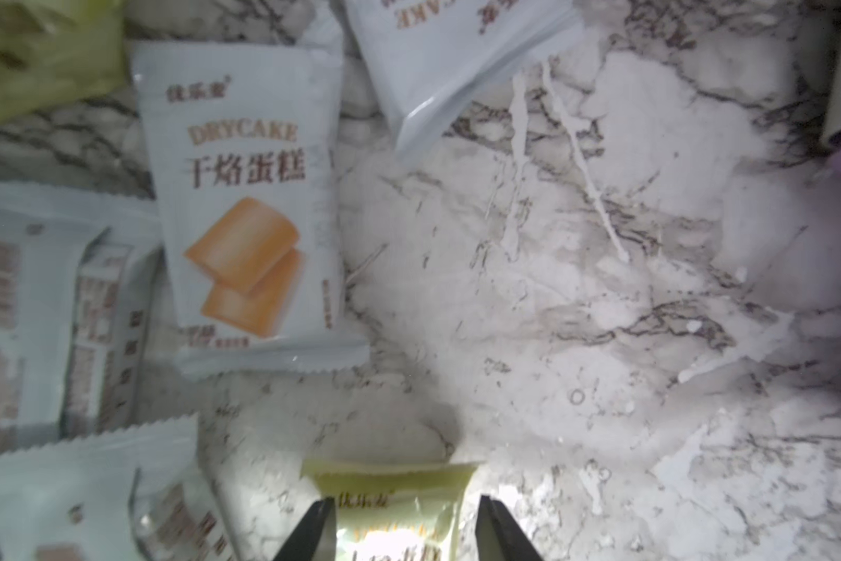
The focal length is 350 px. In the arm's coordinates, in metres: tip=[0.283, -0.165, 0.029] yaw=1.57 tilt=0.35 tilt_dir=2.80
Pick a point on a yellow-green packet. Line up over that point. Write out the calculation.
Yellow-green packet: pixel (393, 553)
Spot straight below the gripper: (398, 501)
Error right in the image ≈ -0.002 m
Error up in the image ≈ -0.016 m
Image right, in the arm's axes = (cos(yaw), sin(yaw)) = (cos(1.57), sin(1.57)) = (0.001, 1.000)
Image up, in the arm's axes = (-sin(yaw), cos(yaw)) = (-1.000, 0.001)
Move = error right × image right + error up × image up = -0.002 × (0.001, 1.000) + (-0.016) × (-1.000, 0.001) = (0.016, -0.002) m
Target = tip + move = (0.283, -0.165) + (0.016, -0.002) = (0.299, -0.167) m
Length of the move = √(0.016² + (-0.002)²) = 0.016 m
Already lined up (within 0.02 m)? 0.016 < 0.02, so yes
